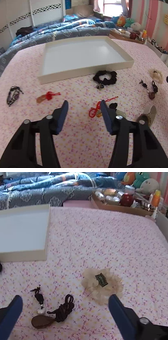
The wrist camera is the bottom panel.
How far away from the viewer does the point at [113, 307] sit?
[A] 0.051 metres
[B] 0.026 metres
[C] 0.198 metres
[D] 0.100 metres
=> D
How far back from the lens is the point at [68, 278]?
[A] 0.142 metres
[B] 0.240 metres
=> B
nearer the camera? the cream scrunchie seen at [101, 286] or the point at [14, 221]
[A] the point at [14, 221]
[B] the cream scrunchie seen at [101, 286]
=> B
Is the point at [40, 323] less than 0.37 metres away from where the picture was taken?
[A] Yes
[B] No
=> A
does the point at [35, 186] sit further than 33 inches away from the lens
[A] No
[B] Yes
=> B
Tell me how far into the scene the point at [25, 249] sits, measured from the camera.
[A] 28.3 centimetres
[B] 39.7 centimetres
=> A
